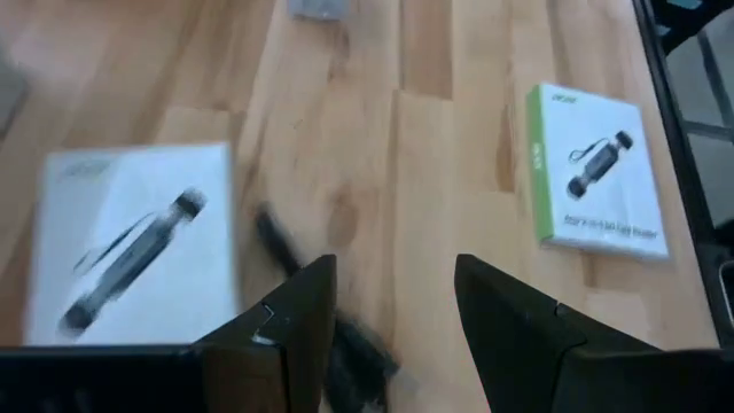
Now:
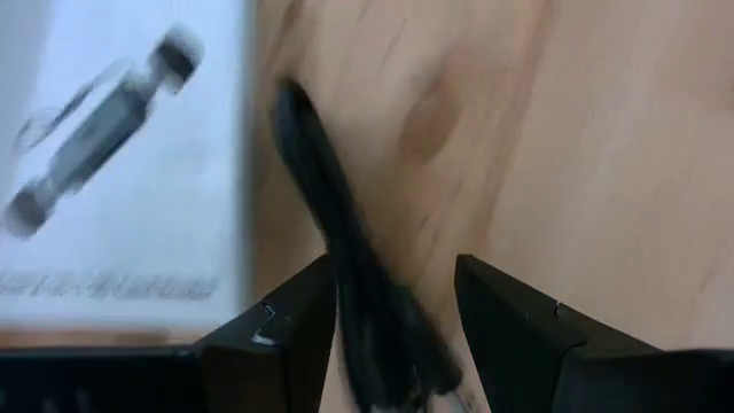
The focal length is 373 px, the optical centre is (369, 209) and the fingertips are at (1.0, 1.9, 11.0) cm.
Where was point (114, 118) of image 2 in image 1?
[145, 247]
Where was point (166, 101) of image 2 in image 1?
[182, 231]
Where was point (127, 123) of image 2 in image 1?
[155, 248]
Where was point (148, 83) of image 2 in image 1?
[170, 222]
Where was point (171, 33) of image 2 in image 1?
[185, 192]
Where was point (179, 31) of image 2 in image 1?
[190, 190]
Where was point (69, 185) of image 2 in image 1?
[111, 295]
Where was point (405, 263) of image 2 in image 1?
[345, 313]
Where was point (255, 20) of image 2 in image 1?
[232, 180]
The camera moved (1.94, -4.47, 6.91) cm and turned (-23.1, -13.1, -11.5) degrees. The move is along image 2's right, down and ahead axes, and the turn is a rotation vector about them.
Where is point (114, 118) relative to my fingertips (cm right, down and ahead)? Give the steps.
Match in image 1: (145, 247)
Lens distortion: small
Without the rotation = (145, 247) rotated by (23.1, 13.1, 11.5) degrees = (251, 61)
Parallax in x = 251 - 114 = 137 px
Pixels from centre = 251 - 369 = -118 px
Depth = (focal length * move right - pixels from centre * move ahead) / parallax = (373 * 1.94 - (-118) * 6.91) / 137 = (723.62 - (-815.38)) / 137 = 1539 / 137 = 11.2 cm
Right of the camera ~ -7.8 cm
Down from the camera ~ -2.8 cm
From the fingertips = (right, down, depth) - fingertips = (-7.8, -2.8, 11.2) - (1.0, 1.9, 11.0) = (-8.8, -4.7, 0.2) cm
Between the fingers? no
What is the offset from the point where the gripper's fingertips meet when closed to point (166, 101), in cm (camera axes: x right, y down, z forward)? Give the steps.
Match in image 1: (182, 231)
Lens distortion: small
Without the rotation = (182, 231) rotated by (23.1, 13.1, 11.5) degrees = (284, 50)
Parallax in x = 284 - 166 = 118 px
Pixels from centre = 284 - 369 = -85 px
Depth = (focal length * move right - pixels from centre * move ahead) / parallax = (373 * 1.94 - (-85) * 6.91) / 118 = (723.62 - (-587.35)) / 118 = 1310.97 / 118 = 11.1 cm
Right of the camera = (x - centre x) * depth / focal length = (166 - 369) * 11.1 / 373 = -6.0 cm
Down from the camera = (y - centre y) * depth / focal length = (101 - 209) * 11.1 / 373 = -3.2 cm
From the fingertips = (right, down, depth) - fingertips = (-6.0, -3.2, 11.1) - (1.0, 1.9, 11.0) = (-7.0, -5.1, 0.1) cm
Between the fingers? no
